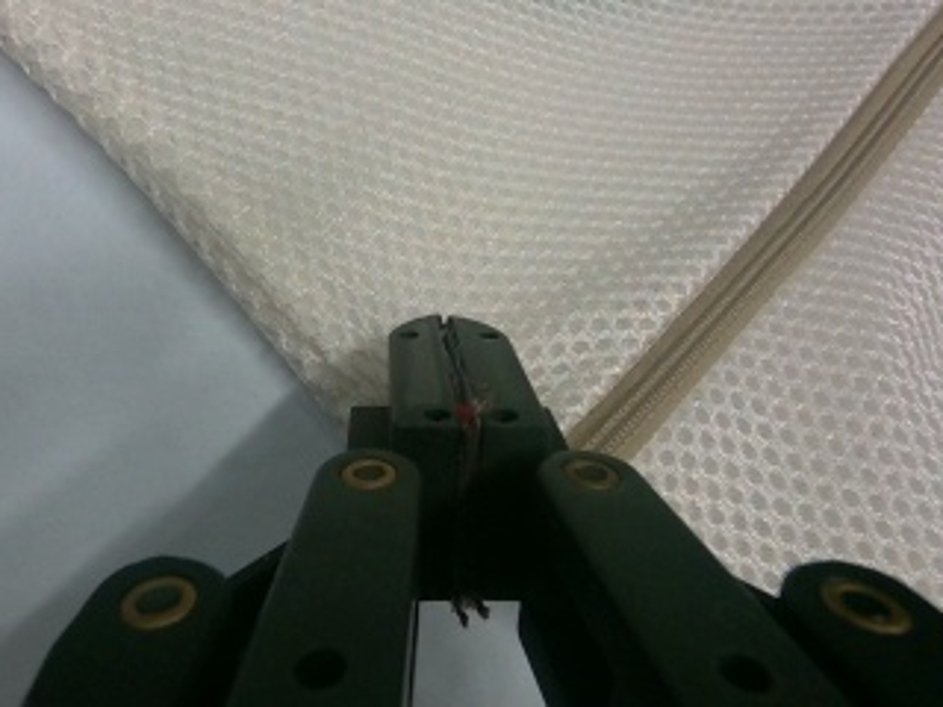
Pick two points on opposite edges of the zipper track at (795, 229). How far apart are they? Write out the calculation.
Physical size: about 1.2 cm
Edge pixels: (774, 211), (814, 246)
Size in the image = sqrt((814 - 774)^2 + (246 - 211)^2) = 53 px
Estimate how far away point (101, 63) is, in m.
0.114
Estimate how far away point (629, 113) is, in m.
0.147
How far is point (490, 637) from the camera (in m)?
0.104
